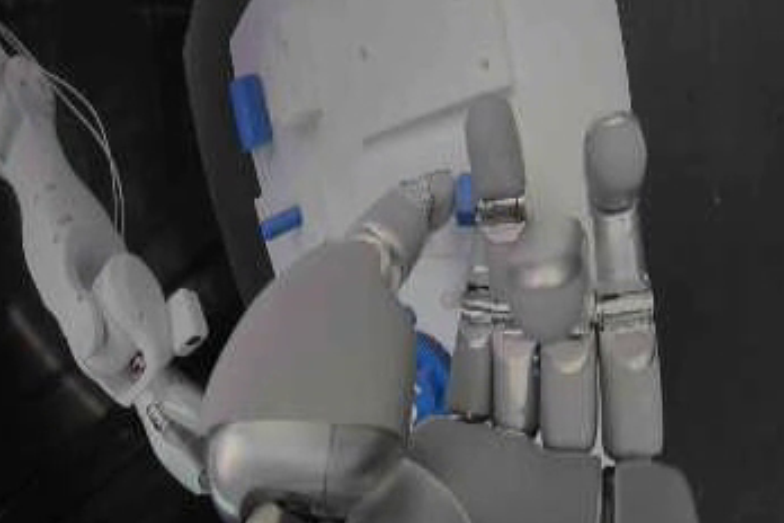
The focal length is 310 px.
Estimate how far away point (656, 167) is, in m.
0.115
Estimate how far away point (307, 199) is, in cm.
28.7
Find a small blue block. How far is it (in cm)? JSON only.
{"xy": [248, 95], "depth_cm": 26.8}
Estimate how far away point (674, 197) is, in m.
0.114
